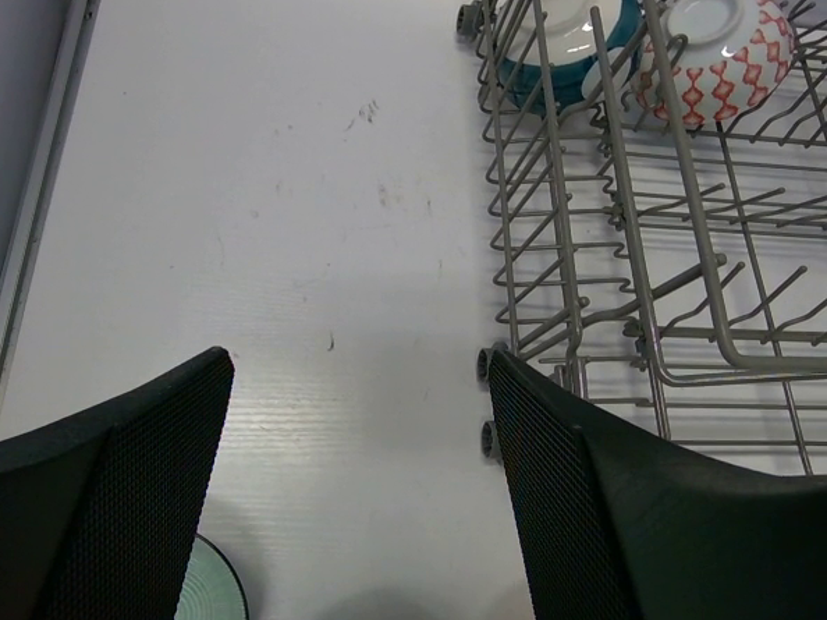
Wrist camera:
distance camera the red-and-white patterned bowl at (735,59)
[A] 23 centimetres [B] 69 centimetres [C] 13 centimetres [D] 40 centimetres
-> D
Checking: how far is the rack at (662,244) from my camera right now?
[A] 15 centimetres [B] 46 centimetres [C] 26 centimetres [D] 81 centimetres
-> B
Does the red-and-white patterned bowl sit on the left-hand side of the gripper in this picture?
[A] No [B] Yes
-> A
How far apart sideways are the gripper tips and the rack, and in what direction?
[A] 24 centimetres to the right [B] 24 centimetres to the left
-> A
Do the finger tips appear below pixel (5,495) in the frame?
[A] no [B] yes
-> A
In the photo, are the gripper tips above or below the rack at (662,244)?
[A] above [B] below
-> B
